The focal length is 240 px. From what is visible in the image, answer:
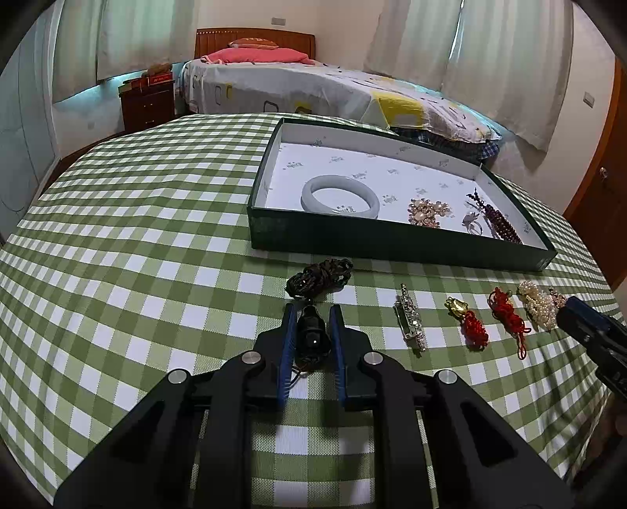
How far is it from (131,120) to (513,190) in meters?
2.228

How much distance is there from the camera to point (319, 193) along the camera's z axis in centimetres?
21.9

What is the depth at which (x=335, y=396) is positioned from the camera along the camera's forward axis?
10.2 centimetres

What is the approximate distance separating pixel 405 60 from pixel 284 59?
3.262ft

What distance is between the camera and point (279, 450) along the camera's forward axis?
0.262 ft

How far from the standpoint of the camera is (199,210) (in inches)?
7.17

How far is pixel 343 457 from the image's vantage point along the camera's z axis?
0.080 m

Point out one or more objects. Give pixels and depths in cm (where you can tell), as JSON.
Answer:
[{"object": "black cord necklace", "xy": [319, 275]}, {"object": "gold brooch", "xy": [429, 212], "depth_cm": 21.1}, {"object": "ring", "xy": [472, 223]}, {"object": "white bangle", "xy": [340, 196]}, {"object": "green tray", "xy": [392, 239], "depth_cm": 15.5}]

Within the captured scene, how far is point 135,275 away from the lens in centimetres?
13.0

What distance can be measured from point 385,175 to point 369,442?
0.266 meters

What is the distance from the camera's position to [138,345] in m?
0.100

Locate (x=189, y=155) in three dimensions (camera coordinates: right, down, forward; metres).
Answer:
(-0.153, -0.120, 0.253)

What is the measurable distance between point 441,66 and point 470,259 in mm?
1912

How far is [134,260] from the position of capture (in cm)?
13.7

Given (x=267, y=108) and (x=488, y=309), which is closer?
(x=488, y=309)

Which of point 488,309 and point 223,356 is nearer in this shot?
point 223,356

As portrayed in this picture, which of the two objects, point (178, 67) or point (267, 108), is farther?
point (178, 67)

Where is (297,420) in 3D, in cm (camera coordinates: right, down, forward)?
(-0.8, 7.7, 9.2)
